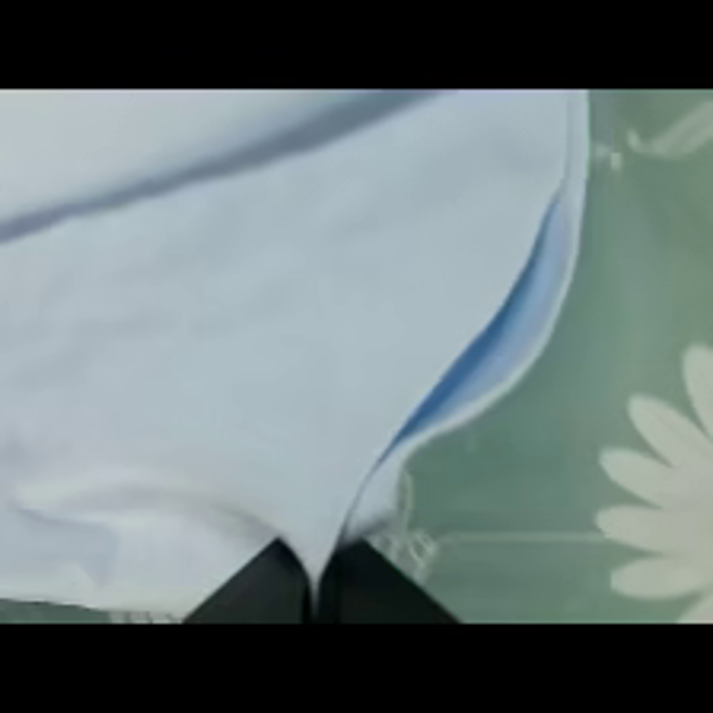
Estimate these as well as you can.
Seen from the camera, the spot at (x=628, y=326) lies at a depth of 9.1 inches.
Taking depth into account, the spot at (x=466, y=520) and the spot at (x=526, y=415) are 2.0 inches apart.
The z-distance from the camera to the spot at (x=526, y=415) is 10.2 inches.
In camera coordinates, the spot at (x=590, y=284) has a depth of 9.2 inches.
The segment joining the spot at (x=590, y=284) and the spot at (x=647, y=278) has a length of 0.7 inches.
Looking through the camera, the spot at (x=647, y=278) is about 8.8 inches away.
